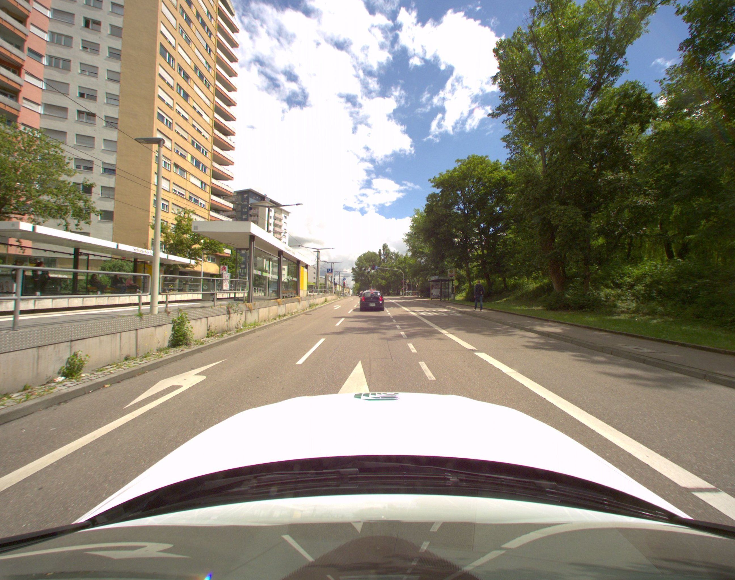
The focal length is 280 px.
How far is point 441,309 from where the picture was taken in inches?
794

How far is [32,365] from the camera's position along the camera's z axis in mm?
3931

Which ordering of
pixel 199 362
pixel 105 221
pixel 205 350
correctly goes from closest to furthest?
pixel 199 362 < pixel 205 350 < pixel 105 221

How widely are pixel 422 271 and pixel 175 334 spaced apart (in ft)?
119

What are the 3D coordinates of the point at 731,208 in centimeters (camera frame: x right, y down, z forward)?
(1104, -245, 847)

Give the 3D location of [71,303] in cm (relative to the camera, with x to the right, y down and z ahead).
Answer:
(-1363, 69, 1245)

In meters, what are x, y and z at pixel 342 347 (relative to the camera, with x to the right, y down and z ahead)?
(-0.80, 1.53, 7.24)

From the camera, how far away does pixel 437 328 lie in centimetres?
1057

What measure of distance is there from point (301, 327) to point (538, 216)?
42.2 feet

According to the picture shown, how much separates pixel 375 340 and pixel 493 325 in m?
5.56

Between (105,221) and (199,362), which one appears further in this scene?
(105,221)

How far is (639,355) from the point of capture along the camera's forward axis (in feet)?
18.9

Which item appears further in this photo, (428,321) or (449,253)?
(449,253)

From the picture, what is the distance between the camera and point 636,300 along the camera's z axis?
1376 centimetres

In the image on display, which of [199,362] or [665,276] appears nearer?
[199,362]

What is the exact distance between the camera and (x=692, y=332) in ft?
27.0

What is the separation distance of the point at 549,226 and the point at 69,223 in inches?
1642

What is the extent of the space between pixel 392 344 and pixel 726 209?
11179 mm

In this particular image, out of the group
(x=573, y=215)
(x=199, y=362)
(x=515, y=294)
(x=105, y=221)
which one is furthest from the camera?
(x=105, y=221)

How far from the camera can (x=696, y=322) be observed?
10321 millimetres

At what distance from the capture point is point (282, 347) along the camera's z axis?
23.9 feet

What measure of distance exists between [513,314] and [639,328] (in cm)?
572

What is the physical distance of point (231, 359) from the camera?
6.07 meters
